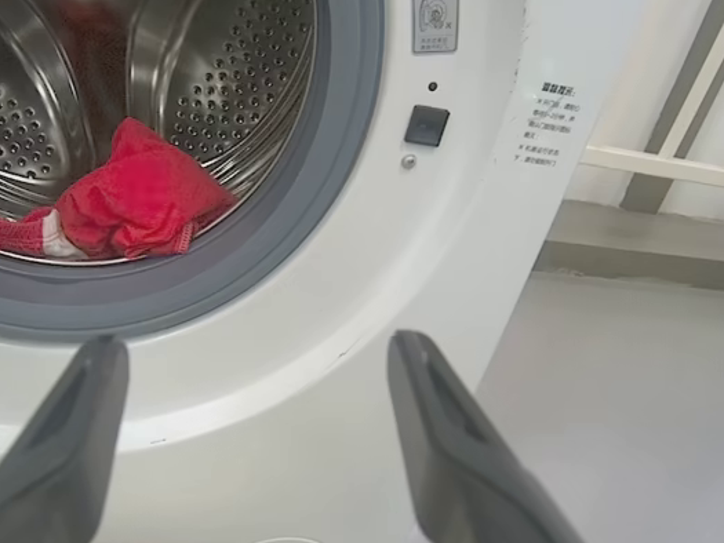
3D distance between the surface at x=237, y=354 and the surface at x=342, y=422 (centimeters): 8.9
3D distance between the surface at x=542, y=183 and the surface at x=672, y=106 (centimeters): 131.4
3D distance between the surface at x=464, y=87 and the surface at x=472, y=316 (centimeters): 14.8
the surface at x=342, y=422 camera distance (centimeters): 47.1
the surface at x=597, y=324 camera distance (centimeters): 125.2
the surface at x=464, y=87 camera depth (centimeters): 37.9
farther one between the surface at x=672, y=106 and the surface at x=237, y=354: surface at x=672, y=106
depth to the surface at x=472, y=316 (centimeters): 44.9
